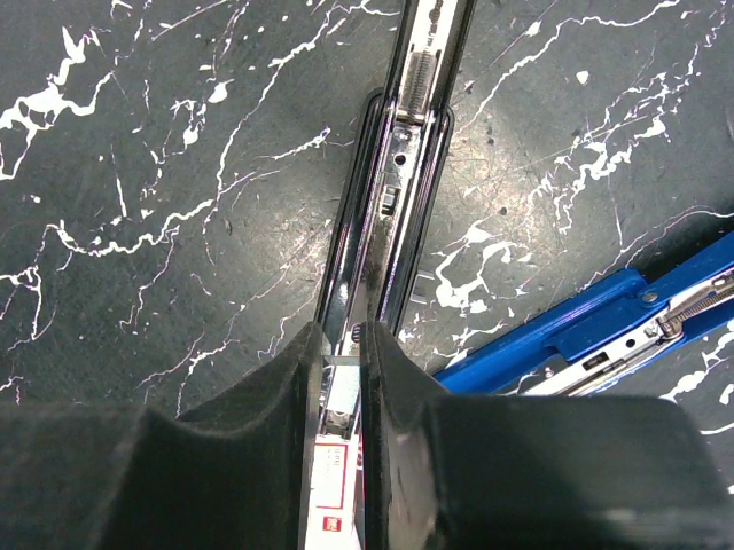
* **viewer distance to the point at (x=88, y=20) (millimetres):** 181
* **closest to lens, the point at (x=237, y=114) or the point at (x=5, y=316):** point at (x=237, y=114)
* **estimated depth of the point at (x=436, y=36) (millimetres):** 154
* **the point at (x=392, y=154) depth (from camera) (millimetres):** 163
* **distance from the point at (x=392, y=154) to the point at (x=436, y=36) (millimetres):** 42
* **line length the point at (x=5, y=316) to the point at (x=88, y=20) (millimetres):** 151
